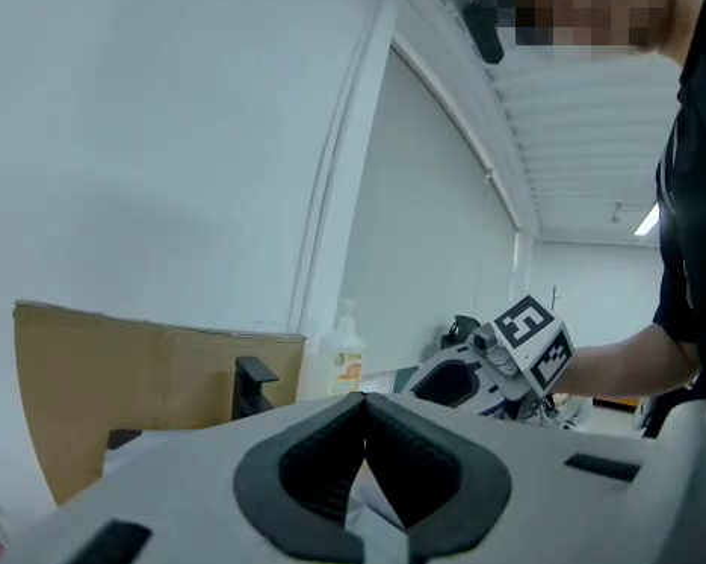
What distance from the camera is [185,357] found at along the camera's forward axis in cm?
37.1

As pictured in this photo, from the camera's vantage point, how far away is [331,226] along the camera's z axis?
23.26 inches

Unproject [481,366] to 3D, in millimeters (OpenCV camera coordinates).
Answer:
(147, 98, 232)

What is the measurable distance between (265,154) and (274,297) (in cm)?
33.6

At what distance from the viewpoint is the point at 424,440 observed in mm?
64

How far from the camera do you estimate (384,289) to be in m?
1.102

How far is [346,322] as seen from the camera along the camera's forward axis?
0.499 metres

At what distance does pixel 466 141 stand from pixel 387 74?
1158mm

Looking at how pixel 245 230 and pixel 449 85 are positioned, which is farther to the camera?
pixel 449 85

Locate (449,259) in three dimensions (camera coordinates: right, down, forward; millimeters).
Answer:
(705, -166, 1575)

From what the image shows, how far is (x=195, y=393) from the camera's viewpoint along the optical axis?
0.379 meters

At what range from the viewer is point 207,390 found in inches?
15.58

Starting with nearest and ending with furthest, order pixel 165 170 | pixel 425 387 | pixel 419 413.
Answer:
pixel 419 413
pixel 425 387
pixel 165 170

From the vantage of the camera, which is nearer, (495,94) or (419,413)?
(419,413)

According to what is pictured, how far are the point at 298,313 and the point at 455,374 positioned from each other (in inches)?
15.85

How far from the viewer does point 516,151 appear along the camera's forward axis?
2082mm

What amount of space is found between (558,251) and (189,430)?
5203 mm

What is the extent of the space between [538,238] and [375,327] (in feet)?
14.581

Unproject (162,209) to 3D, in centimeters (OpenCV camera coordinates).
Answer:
(-35.8, -13.5, 34.8)

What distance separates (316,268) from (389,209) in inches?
26.38

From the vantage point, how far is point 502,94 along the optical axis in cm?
149.8

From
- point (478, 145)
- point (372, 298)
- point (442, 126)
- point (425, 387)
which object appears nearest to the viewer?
point (425, 387)

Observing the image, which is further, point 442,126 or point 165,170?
point 442,126
